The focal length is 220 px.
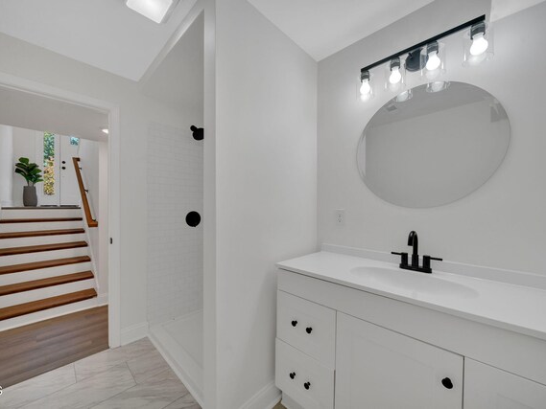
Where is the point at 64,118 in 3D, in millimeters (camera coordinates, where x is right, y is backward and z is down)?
(-1972, -1936, -813)

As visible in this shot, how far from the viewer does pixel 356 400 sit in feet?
3.49

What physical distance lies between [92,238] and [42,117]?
77.1 inches

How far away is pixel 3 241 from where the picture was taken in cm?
267

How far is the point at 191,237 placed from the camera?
2.50m

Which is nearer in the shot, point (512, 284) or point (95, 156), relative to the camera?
point (512, 284)

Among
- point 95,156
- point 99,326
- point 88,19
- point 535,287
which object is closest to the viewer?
point 535,287

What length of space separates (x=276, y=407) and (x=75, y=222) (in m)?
4.12

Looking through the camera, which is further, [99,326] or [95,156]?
[95,156]

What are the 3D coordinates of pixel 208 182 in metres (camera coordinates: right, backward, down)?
(-0.36, -1.17, -0.12)

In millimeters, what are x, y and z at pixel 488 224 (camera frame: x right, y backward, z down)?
(1104, -1212, 105)

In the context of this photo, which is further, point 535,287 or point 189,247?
point 189,247

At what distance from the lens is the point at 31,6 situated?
1211 mm

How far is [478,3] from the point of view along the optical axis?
48.2 inches

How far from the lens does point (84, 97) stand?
170 cm

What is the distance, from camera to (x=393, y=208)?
150cm

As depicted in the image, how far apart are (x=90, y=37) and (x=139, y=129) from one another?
2.39 ft

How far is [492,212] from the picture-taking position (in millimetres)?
1203

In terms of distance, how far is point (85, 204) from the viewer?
10.4ft

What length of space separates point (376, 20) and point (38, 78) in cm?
241

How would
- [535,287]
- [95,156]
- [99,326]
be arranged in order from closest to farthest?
[535,287] → [99,326] → [95,156]

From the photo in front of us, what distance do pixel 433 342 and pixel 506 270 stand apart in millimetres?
638

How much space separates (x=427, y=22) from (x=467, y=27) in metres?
0.27
